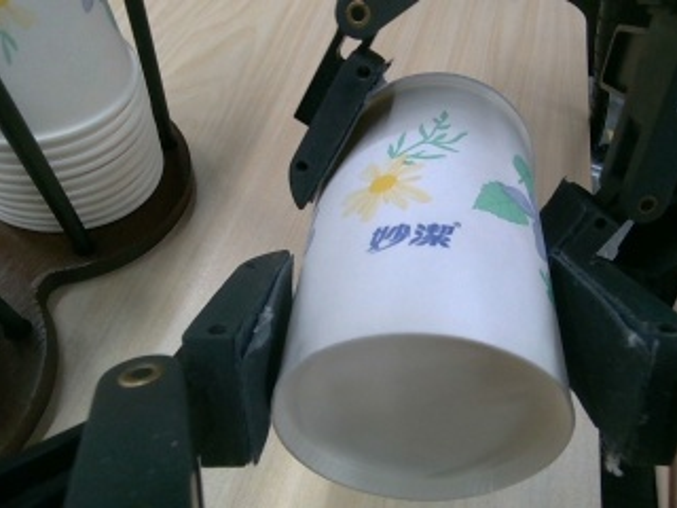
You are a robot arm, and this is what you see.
(1) Looking at this photo, what's the depth of the surface at (x=47, y=155)? Round it. Write numbers in words.
Solution: sixteen centimetres
(2) Tell me which of the surface at (x=290, y=89) and the cup near (x=436, y=276) sits nearer to the lens.
Solution: the cup near (x=436, y=276)
